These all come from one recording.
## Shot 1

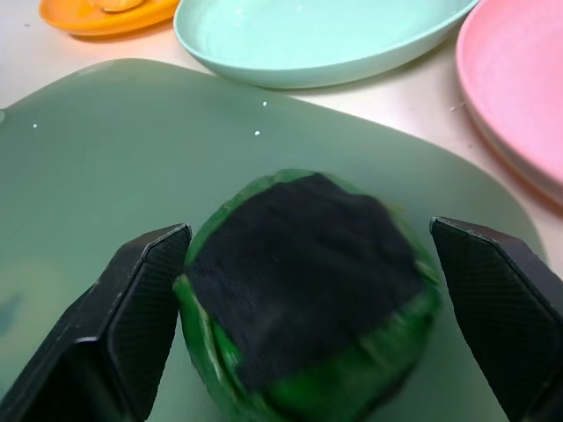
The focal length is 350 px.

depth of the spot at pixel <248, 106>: 7.4 inches
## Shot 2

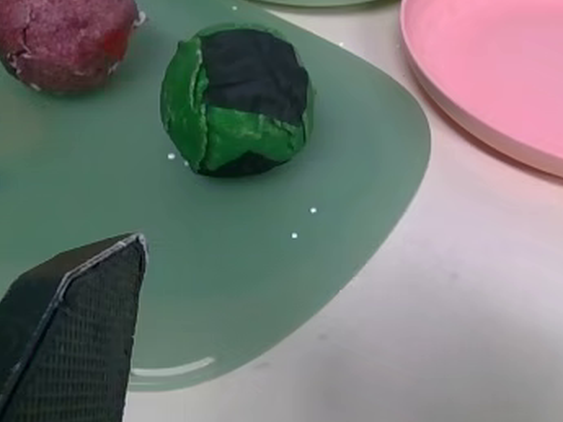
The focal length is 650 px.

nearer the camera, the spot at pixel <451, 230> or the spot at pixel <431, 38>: the spot at pixel <451, 230>
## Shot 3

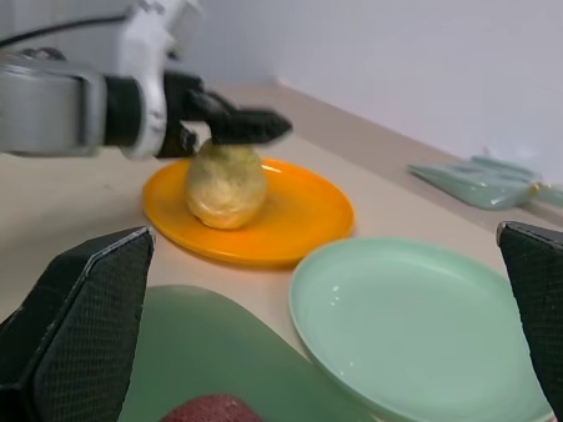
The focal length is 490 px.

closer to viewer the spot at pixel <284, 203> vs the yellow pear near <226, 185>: the yellow pear near <226, 185>
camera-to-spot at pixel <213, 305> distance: 13.9 inches
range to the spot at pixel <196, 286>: 14.6 inches
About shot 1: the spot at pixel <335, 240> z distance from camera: 3.0 inches
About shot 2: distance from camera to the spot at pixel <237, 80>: 9.1 inches
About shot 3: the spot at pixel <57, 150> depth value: 11.8 inches
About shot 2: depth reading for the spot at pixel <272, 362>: 8.4 inches
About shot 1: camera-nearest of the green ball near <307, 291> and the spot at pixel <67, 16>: the green ball near <307, 291>
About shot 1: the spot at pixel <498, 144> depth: 5.1 inches
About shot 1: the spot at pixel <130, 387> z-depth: 2.5 inches
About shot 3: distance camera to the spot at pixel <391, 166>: 25.9 inches
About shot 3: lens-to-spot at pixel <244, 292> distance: 14.6 inches
